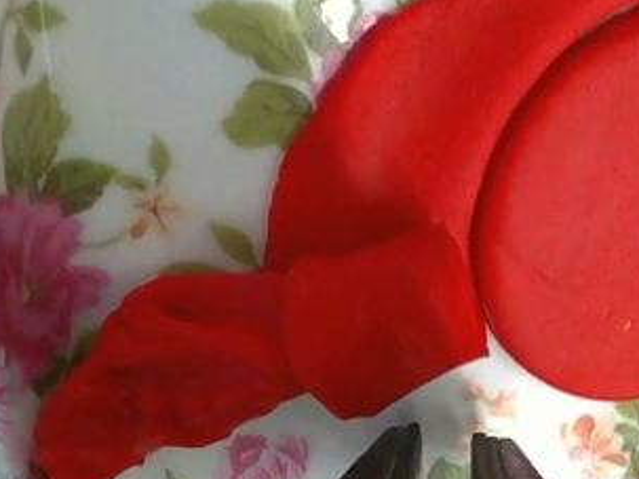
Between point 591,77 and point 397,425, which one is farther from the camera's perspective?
point 397,425

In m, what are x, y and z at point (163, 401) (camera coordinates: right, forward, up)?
(-0.021, 0.129, -0.023)

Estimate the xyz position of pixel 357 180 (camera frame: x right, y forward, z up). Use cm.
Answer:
(0.6, 12.7, 0.8)

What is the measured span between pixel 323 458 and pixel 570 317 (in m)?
0.047

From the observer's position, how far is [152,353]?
127 millimetres

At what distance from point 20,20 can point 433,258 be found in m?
0.059

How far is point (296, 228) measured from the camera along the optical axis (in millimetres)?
130

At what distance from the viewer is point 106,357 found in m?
0.127

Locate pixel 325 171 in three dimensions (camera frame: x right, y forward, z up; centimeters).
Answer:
(0.1, 12.7, 0.9)

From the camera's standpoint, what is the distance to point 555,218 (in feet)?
0.432

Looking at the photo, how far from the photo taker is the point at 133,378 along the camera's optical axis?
0.419ft

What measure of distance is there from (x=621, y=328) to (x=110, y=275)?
78mm

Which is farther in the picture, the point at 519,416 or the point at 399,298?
the point at 519,416

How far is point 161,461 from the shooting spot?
0.143 meters

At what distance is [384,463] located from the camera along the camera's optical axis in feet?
0.402

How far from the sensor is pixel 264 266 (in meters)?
0.133

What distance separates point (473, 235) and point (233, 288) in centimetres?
3.5

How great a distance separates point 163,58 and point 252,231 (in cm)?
2.6

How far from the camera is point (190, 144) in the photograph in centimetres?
12.6

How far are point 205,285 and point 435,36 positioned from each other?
0.046 m
